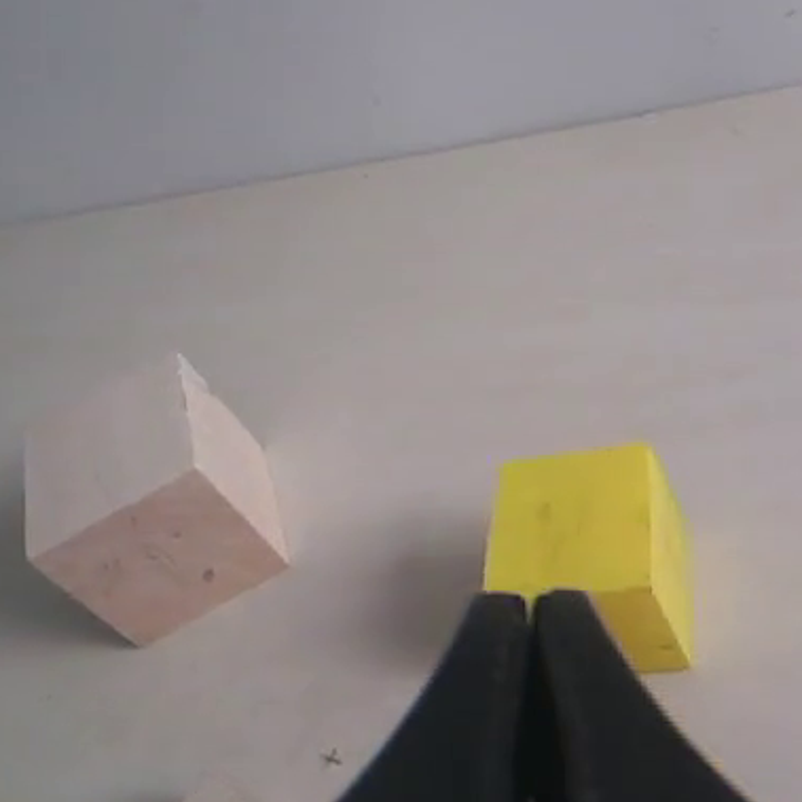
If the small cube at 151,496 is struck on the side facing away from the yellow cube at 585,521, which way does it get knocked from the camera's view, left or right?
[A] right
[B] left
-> A
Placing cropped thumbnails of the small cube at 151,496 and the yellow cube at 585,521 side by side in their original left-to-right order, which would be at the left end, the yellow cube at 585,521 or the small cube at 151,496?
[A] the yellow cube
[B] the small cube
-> B
